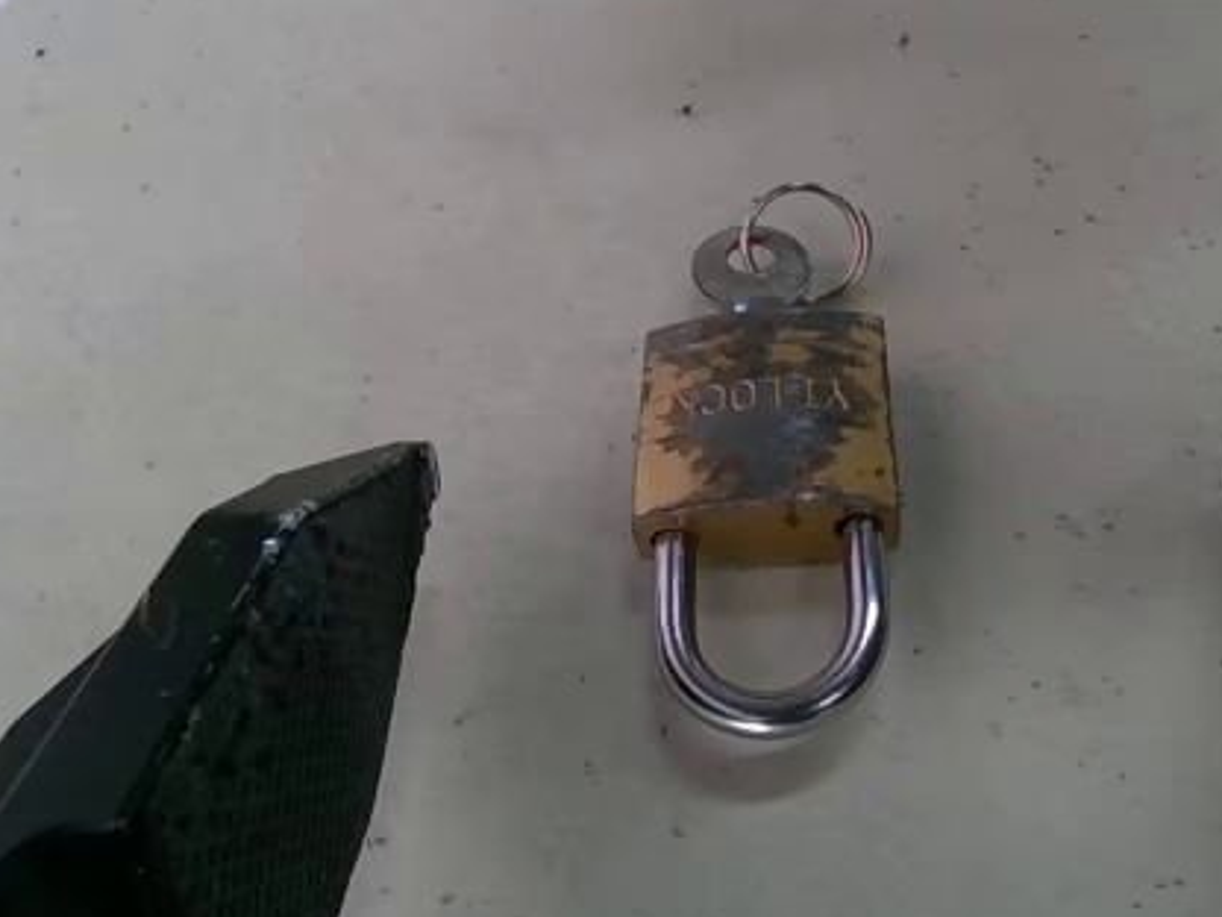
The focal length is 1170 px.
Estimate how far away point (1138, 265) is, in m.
0.12
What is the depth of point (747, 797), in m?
0.09
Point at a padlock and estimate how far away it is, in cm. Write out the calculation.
Position in the image: (768, 433)
Edge pixels: (768, 310), (768, 736)
Apparent size = 736 - 310 = 426 px
Real size ≈ 3.8 cm
Depth = focal length × real size / apparent size = 1170 × 3.8 / 426 = 10.4 cm
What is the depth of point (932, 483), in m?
0.11
